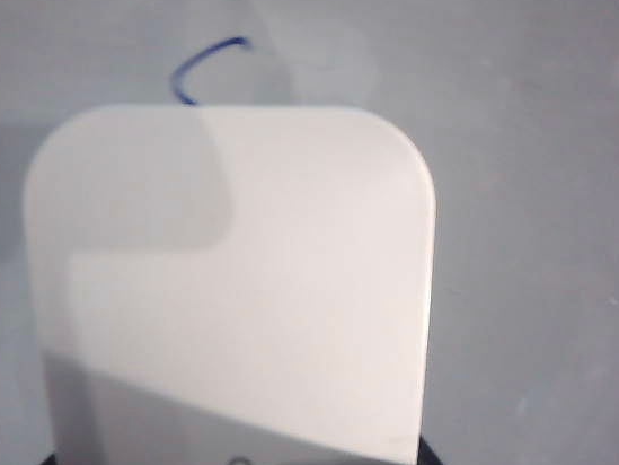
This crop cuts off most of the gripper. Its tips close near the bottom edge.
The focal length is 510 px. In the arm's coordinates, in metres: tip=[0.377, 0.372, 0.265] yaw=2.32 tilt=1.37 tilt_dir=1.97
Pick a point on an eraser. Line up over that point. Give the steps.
Eraser: pixel (235, 300)
Going straight down, the gripper lands at: (248, 452)
Gap right in the picture ≈ 0.016 m, after correcting for the viewing angle (in raw pixels, the point is left of the landing spot)
Gap up in the picture ≈ 0.025 m
Picture right, in the arm's axes = (cos(yaw), sin(yaw)) = (cos(2.32), sin(2.32)) = (-0.681, 0.732)
Picture up, in the arm's axes = (-sin(yaw), cos(yaw)) = (-0.732, -0.681)
Move = gap right × picture right + gap up × picture up = 0.016 × (-0.681, 0.732) + 0.025 × (-0.732, -0.681) = (-0.029, -0.005) m
Goal = tip + move = (0.377, 0.372) + (-0.029, -0.005) = (0.348, 0.367) m
Length of the move = √((-0.029)² + (-0.005)²) = 0.029 m
Lined up already (within 0.02 m)? 0.029 ≥ 0.02, so no
